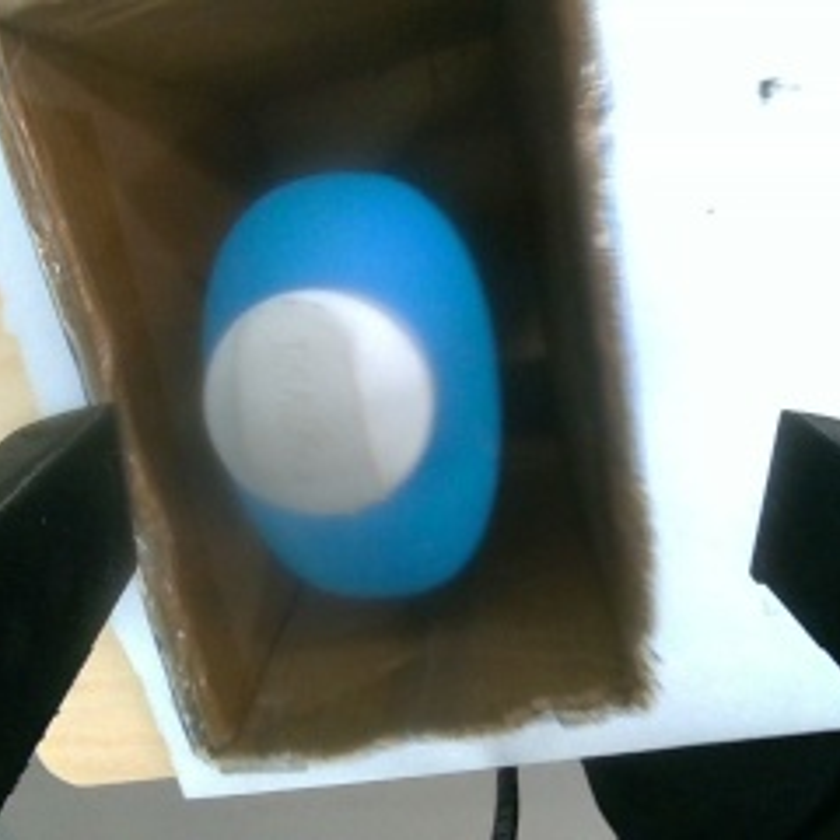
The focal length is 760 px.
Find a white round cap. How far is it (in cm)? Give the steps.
Position in the image: (320, 386)
Opposite edges: (204, 402), (432, 402)
Size in pixels = 432 − 204 = 228 px
True size ≈ 3.1 cm
Distance = focal length × true size ÷ size in pixels = 760 × 3.1 ÷ 228 = 10.3 cm
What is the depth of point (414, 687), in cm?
17.1
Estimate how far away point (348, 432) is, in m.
0.104
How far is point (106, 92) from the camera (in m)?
0.166
